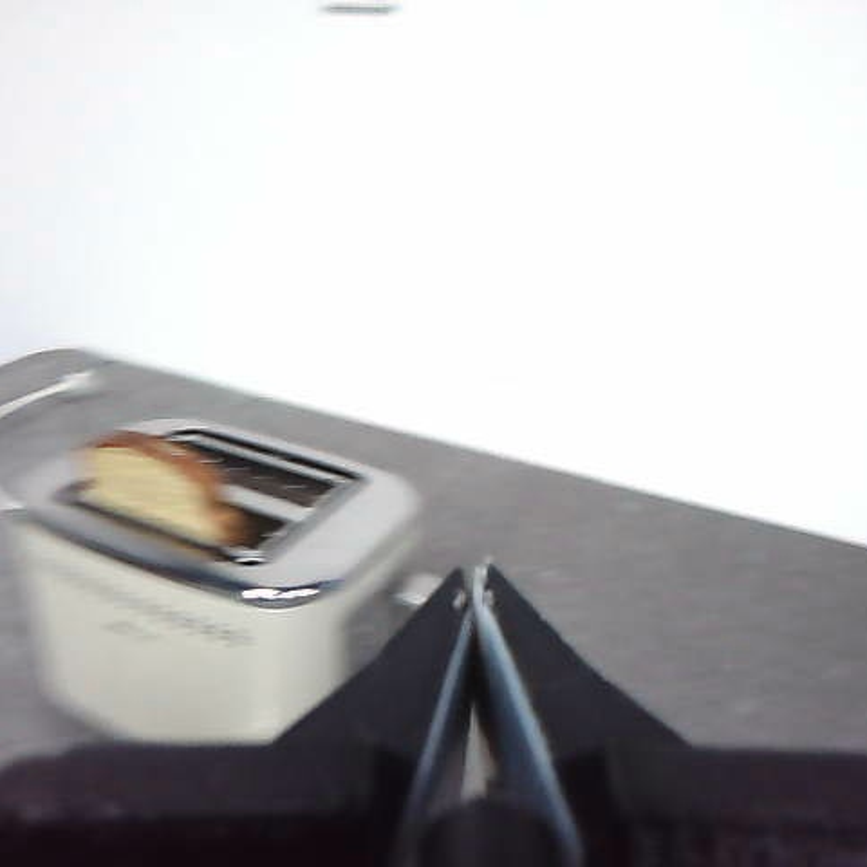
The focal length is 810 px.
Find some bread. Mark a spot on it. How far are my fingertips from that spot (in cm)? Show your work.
Where the fingertips would meet: pixel (481, 626), depth ≈ 12.3 cm
Bread: pixel (149, 479), depth ≈ 48.8 cm
Forward = object depth - fingertip depth = 48.8 - 12.3 = 36.5 cm
Right of the fingertips ≈ -19.5 cm
Down from the fingertips ≈ -0.1 cm
Total distance = √(forward² + right² + down²) = √(36.5² + (-19.5)² + (-0.1)²) = 41.4 cm
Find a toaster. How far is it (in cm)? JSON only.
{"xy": [168, 636], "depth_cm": 48.1}
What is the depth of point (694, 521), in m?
0.835
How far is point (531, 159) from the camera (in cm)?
78.5
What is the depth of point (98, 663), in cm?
52.8
